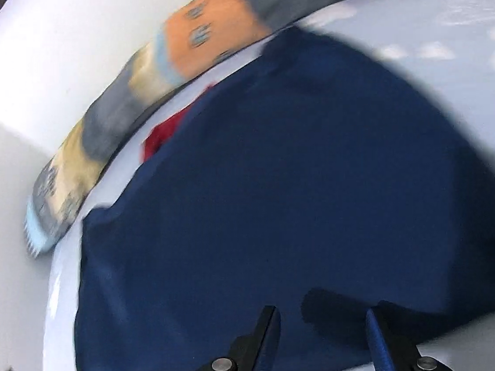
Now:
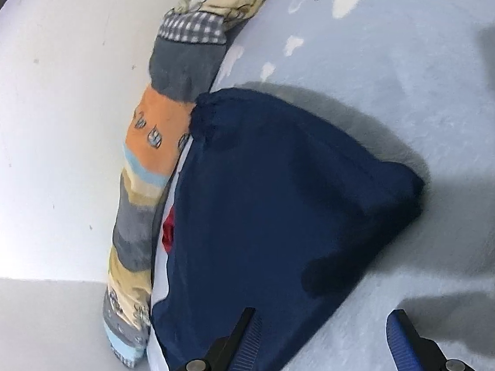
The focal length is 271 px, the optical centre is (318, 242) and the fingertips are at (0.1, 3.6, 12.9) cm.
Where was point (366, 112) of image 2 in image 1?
out of view
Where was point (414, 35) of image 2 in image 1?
out of view
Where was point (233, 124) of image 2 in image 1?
[323, 73]
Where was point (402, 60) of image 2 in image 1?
out of view
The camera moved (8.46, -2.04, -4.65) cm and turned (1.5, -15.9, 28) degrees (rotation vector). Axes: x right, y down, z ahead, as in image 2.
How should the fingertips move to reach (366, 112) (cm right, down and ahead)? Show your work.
Match in image 1: out of view, so can't triangulate
Depth by eye ~ 14.3 cm
Right of the camera ~ 2.8 cm
Down from the camera ~ -7.6 cm
From the fingertips = (right, down, depth) - fingertips = (2.8, -7.6, 14.3) - (0.1, 3.6, 12.9) = (2.7, -11.2, 1.4) cm
Between the fingers? no
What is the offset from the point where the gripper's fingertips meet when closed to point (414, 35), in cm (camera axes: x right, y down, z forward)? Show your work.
Match in image 1: out of view, so can't triangulate
Depth by eye ~ 11.4 cm
Right of the camera ~ 5.6 cm
Down from the camera ~ -11.9 cm
From the fingertips = (right, down, depth) - fingertips = (5.6, -11.9, 11.4) - (0.1, 3.6, 12.9) = (5.5, -15.5, -1.5) cm
Between the fingers? no
